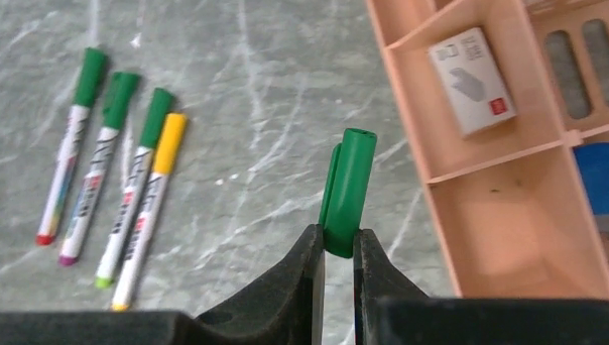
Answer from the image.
Q1. Work out how far the spot at pixel (417, 194) is from the camera's viewpoint. I need it in centimeters. Leave out the unit.
A1. 27.9

Q2. What's the range from the camera to the spot at pixel (423, 109)? I need it in centimeters. Leave out the unit.
A2. 25.1

Q3. Is the spot at pixel (140, 217) nearer to the point the photo was taken from than the spot at pixel (520, 100)? True or false?
A3. false

Q4. From this vantage point, how far off is the spot at pixel (240, 205)? I need it in centimeters. Leave out the unit.
A4. 30.4

